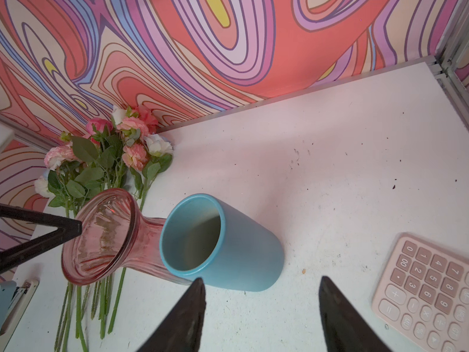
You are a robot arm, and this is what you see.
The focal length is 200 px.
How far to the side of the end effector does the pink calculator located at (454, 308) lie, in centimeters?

24.5 right

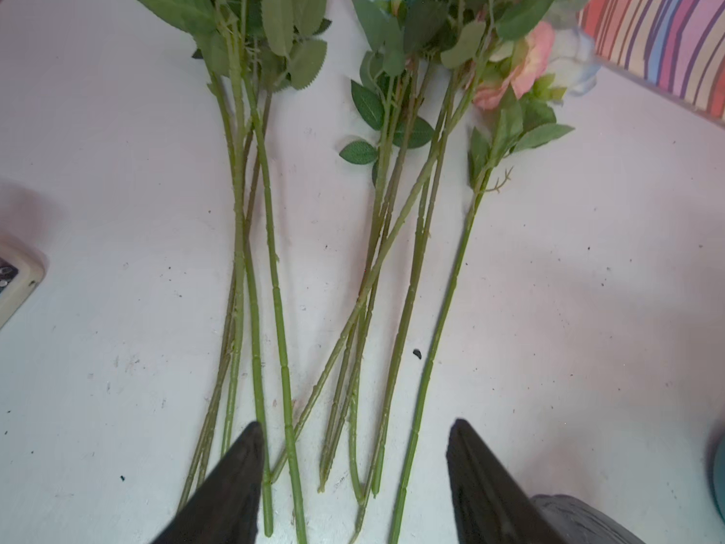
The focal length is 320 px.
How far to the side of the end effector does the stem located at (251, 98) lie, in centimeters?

7.4 left

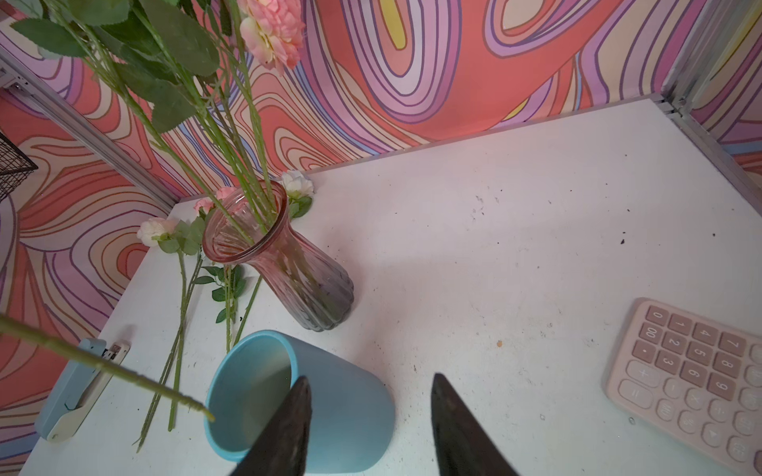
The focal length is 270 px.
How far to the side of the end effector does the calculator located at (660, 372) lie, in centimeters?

29.0 right

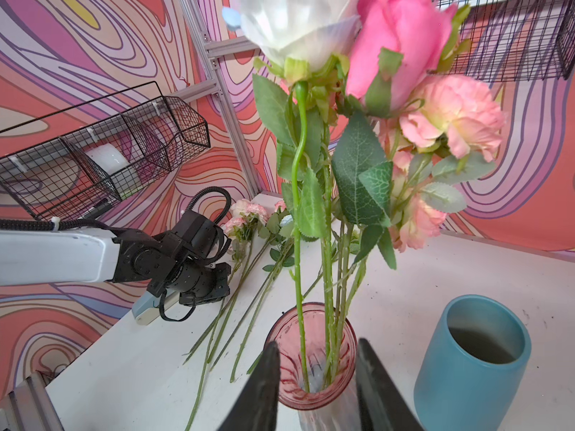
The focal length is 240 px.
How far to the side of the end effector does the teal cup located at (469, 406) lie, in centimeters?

15.8 right

